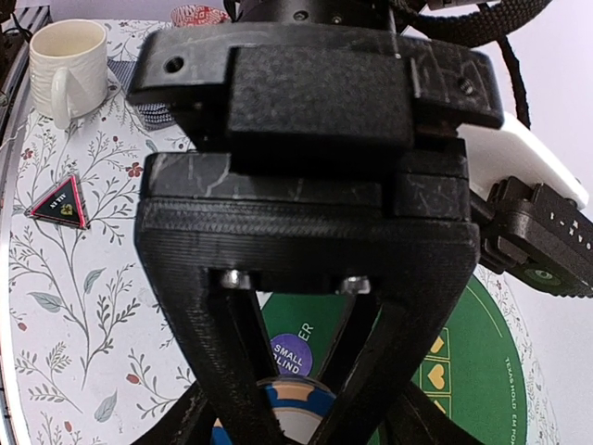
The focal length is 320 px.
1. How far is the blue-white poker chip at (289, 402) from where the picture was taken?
6.7 cm
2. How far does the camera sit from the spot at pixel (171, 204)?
5.1 cm
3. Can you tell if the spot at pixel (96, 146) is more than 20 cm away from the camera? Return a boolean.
true
